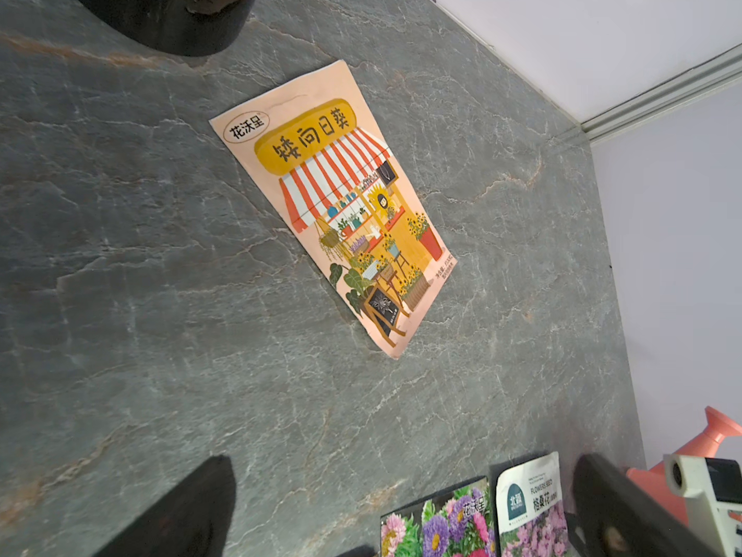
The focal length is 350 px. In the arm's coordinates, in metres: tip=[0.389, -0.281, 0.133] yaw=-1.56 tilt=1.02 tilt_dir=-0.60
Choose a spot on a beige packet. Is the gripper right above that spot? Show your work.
Beige packet: pixel (335, 207)
Spot straight below the gripper: (244, 440)
Error right in the picture ≈ 0.040 m
Error up in the picture ≈ 0.131 m
Picture right, in the arm's axes = (cos(yaw), sin(yaw)) = (cos(-1.56), sin(-1.56)) = (0.011, -1.000)
Picture up, in the arm's axes = (-sin(yaw), cos(yaw)) = (1.000, 0.011)
Move = error right * picture right + error up * picture up = 0.040 * (0.011, -1.000) + 0.131 * (1.000, 0.011) = (0.131, -0.039) m
New position = tip + move = (0.389, -0.281) + (0.131, -0.039) = (0.520, -0.320) m
Length of the move = sqrt(0.131^2 + (-0.039)^2) = 0.137 m
Lined up (within 0.02 m)? 0.137 >= 0.02, so no
